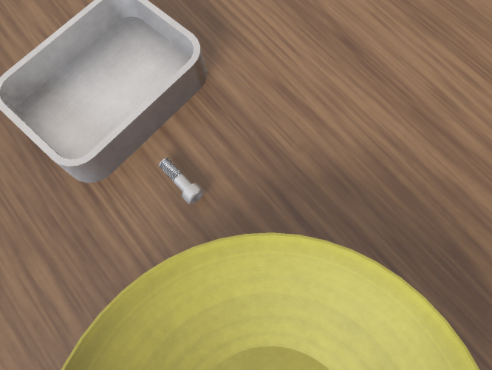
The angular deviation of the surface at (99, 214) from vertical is 90°.
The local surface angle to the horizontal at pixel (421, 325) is 56°.
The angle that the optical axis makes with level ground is 70°.
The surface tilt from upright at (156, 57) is 90°.
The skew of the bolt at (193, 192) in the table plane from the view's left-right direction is 48°.
